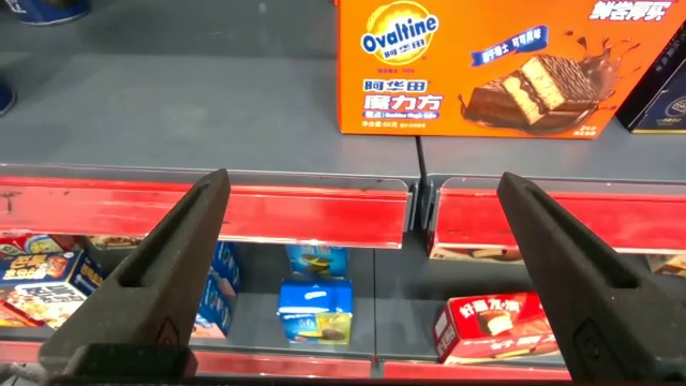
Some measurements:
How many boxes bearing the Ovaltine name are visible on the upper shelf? One box.
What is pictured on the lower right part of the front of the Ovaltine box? It shows a chocolate-coated cake cut open, with a splash of chocolate around it.
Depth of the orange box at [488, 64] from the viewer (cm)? It's roughly 20.8 cm from the lens.
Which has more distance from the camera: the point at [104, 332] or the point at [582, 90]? That's the point at [582, 90].
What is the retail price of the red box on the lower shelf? The photo does not show its price.
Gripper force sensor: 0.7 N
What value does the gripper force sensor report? 0.7 N.
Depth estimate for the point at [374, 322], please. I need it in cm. 58.3 cm.
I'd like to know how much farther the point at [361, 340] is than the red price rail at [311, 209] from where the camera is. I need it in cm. I'd say 33.3 cm.
